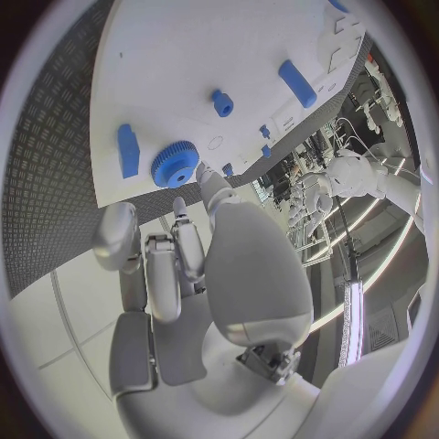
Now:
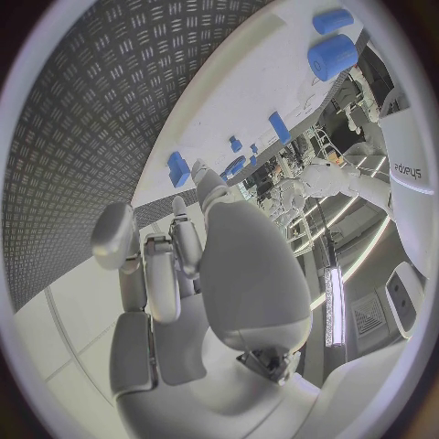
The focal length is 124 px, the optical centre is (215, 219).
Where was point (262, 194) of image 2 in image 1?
[278, 195]
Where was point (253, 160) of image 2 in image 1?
[266, 151]
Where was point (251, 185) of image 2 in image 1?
[267, 185]
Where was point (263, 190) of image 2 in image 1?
[280, 191]
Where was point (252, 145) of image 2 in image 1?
[263, 128]
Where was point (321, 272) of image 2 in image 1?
[339, 281]
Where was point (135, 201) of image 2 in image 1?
[105, 196]
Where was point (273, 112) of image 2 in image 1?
[286, 61]
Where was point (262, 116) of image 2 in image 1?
[270, 67]
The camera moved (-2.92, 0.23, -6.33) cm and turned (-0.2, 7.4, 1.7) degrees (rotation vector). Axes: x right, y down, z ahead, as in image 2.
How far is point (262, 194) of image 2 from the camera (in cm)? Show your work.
Same point in image 1: (278, 195)
Lens distortion: too large to triangulate
Depth by eye ≈ 207.5 cm
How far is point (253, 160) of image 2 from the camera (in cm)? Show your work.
Same point in image 1: (266, 151)
Lens distortion: too large to triangulate
Depth by eye ≈ 35.5 cm
